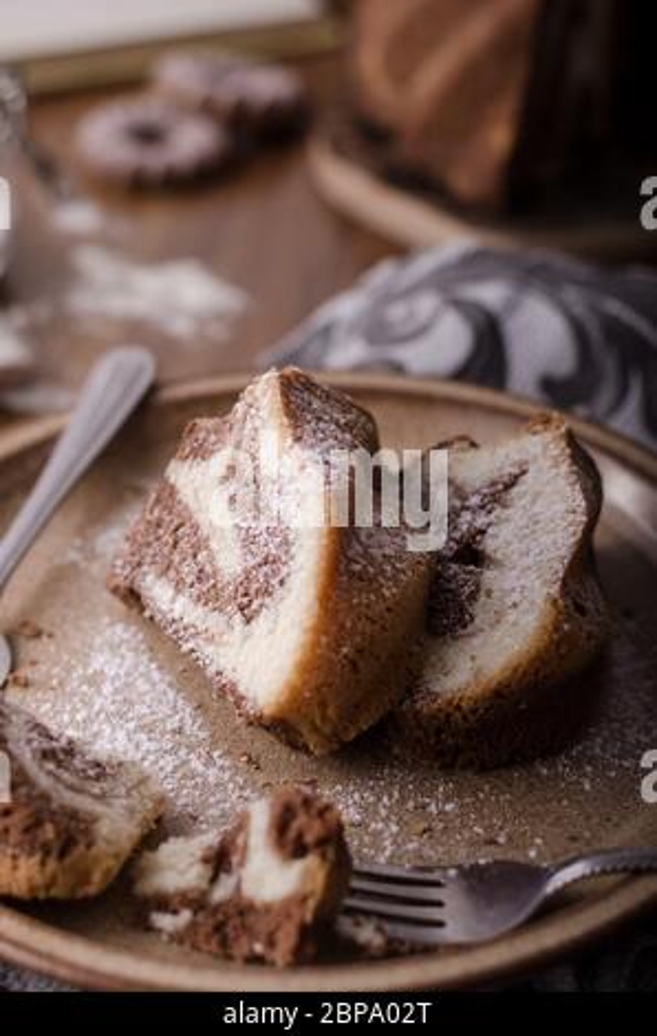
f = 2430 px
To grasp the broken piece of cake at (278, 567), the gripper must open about 79 millimetres.
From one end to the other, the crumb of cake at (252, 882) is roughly 41 millimetres.
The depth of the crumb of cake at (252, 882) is 484 millimetres.
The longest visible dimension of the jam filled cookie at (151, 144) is 59 millimetres.
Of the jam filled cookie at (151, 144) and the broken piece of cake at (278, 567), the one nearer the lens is the broken piece of cake.
